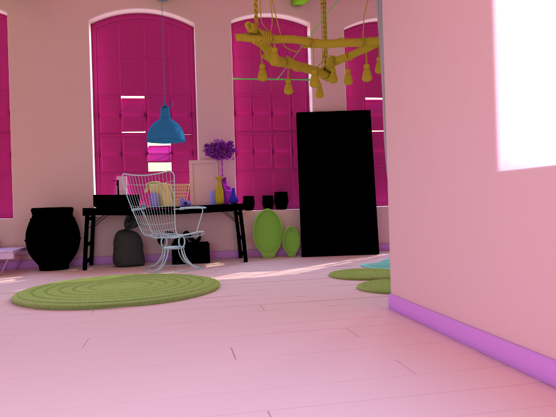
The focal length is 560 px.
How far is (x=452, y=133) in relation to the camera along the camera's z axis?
10.2 ft

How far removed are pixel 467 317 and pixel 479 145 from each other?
0.93 metres

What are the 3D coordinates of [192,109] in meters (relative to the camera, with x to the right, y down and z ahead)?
(-1.30, -1.51, 8.46)

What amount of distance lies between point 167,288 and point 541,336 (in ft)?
11.3

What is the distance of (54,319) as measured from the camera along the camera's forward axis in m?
4.10

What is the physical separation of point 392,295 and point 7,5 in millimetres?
6882

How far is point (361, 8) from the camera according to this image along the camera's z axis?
8.75m

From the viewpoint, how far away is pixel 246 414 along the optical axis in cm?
213

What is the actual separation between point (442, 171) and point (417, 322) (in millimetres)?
1025

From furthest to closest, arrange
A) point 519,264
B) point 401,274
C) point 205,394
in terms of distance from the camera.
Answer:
point 401,274 → point 519,264 → point 205,394

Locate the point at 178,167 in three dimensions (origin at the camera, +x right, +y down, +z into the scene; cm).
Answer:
(-150, -62, 842)

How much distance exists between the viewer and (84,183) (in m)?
7.98

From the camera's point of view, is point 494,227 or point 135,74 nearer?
point 494,227

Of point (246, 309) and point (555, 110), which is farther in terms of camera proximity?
point (246, 309)

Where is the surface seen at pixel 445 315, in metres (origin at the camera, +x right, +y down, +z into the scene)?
(0.99, 0.63, 3.26)

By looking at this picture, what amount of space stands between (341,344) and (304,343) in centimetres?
21

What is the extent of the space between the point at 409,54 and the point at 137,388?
2.61 meters

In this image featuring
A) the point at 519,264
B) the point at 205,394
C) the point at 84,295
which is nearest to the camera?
the point at 205,394

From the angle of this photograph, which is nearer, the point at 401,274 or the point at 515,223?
the point at 515,223

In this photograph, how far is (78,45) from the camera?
7960 millimetres

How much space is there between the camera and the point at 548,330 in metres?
2.37

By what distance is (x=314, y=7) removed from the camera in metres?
8.61

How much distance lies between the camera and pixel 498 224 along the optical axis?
2704 millimetres
